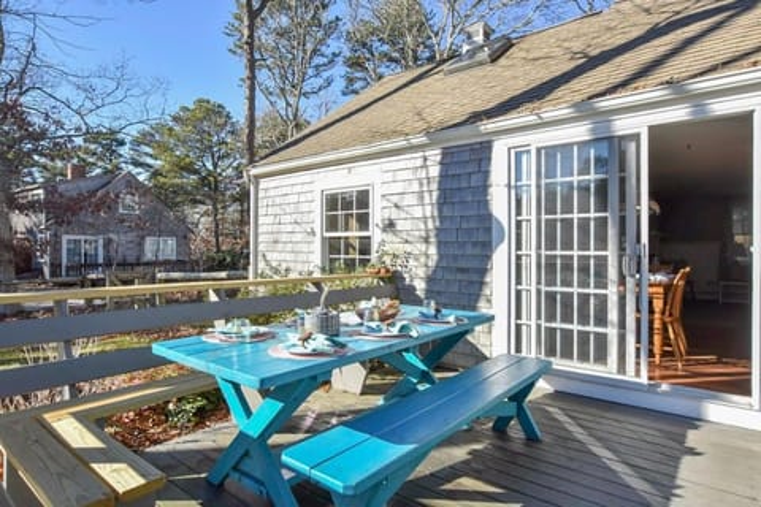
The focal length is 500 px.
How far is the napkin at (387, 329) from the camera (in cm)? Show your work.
Opposite edges: (364, 328), (417, 328)
Actual size ≈ 30.3 cm
Size in pixels = 417 − 364 = 53 px
Depth = focal length × actual size ÷ size in pixels = 500 × 30.3 ÷ 53 = 285.8 cm
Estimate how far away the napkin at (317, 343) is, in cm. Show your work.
Opposite edges: (302, 341), (334, 344)
Actual size ≈ 15.9 cm
Size in pixels = √((334 − 302)² + (344 − 341)²) = 32 px
Depth = focal length × actual size ÷ size in pixels = 500 × 15.9 ÷ 32 = 248.4 cm
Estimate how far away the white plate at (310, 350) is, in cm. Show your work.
Opposite edges: (284, 349), (335, 353)
Actual size ≈ 24.0 cm
Size in pixels = √((335 − 284)² + (353 − 349)²) = 51 px
Depth = focal length × actual size ÷ size in pixels = 500 × 24.0 ÷ 51 = 235.3 cm
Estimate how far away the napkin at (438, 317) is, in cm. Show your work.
Opposite edges: (419, 317), (457, 318)
Actual size ≈ 25.6 cm
Size in pixels = √((457 − 419)² + (318 − 317)²) = 38 px
Depth = focal length × actual size ÷ size in pixels = 500 × 25.6 ÷ 38 = 336.8 cm
